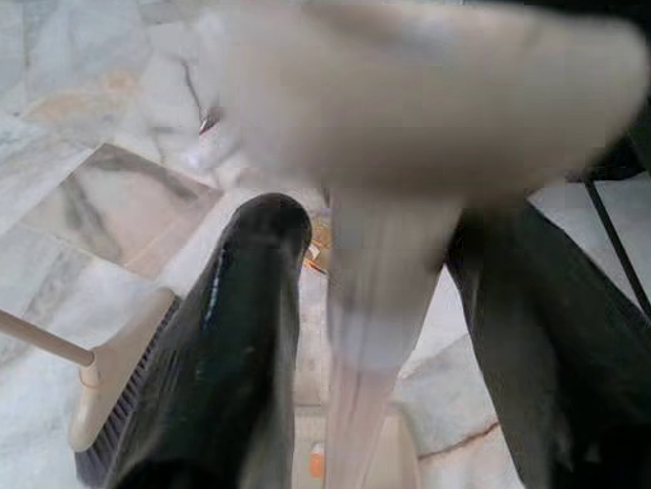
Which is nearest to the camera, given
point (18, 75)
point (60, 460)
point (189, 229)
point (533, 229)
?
point (533, 229)

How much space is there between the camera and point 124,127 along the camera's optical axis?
1146mm

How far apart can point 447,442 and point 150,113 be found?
0.928 meters

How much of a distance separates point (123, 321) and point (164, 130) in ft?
1.557

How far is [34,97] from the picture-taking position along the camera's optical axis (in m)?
1.203

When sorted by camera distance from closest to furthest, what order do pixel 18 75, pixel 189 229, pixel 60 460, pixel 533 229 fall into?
pixel 533 229 < pixel 60 460 < pixel 189 229 < pixel 18 75

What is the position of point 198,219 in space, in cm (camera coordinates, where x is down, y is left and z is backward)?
(-5.1, 24.8, -100.0)

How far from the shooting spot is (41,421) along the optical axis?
76.8 centimetres

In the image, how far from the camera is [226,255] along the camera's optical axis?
0.078m

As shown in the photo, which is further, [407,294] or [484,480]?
[484,480]

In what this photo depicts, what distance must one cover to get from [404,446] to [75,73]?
1.149m

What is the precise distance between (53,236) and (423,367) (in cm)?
71.8

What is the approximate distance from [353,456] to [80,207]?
99.8 cm

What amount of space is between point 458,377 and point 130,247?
2.062 feet

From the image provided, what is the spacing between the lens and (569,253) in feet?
0.251

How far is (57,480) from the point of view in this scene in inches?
28.38

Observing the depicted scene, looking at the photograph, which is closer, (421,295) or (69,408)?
(421,295)

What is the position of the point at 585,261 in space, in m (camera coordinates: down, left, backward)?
(0.002, -0.038, -0.076)

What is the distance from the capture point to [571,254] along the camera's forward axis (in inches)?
3.00

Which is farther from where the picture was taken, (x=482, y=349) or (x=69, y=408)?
(x=69, y=408)

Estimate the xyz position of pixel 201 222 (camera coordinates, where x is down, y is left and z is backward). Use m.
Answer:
(-0.043, 0.241, -0.994)

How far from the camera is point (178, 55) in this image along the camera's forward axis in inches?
51.61

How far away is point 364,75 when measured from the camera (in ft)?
0.296
